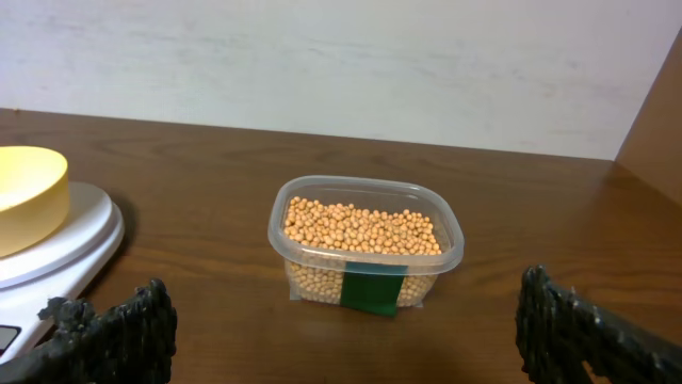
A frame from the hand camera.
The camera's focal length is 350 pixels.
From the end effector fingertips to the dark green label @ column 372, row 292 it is 19 centimetres.
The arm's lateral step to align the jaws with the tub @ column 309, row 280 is 2 centimetres left.
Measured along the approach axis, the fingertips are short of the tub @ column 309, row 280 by 15 centimetres.
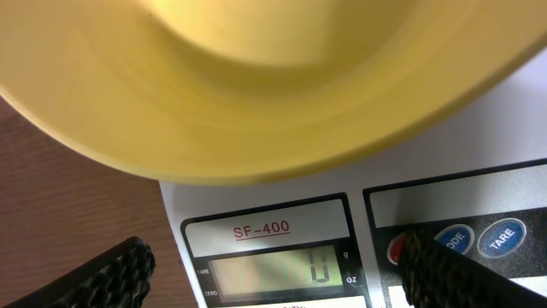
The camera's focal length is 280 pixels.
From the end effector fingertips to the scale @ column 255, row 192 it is 2 centimetres.
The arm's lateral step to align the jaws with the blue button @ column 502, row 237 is 7 centimetres right.
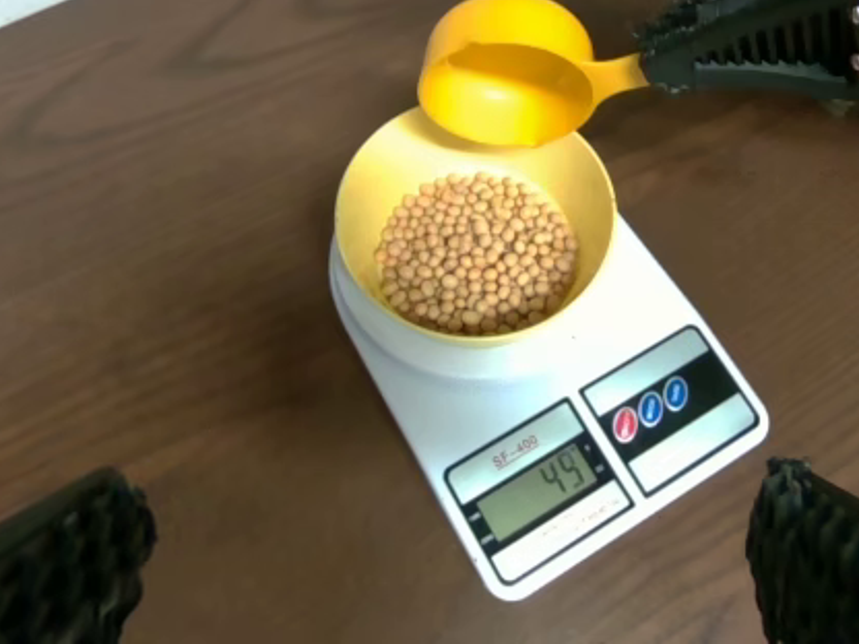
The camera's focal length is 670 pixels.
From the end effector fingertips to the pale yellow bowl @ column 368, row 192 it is 23 centimetres.
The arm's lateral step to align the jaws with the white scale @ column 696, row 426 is 11 centimetres right.
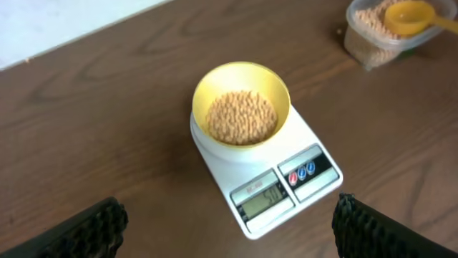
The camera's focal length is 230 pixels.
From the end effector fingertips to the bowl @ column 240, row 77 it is 25 centimetres.
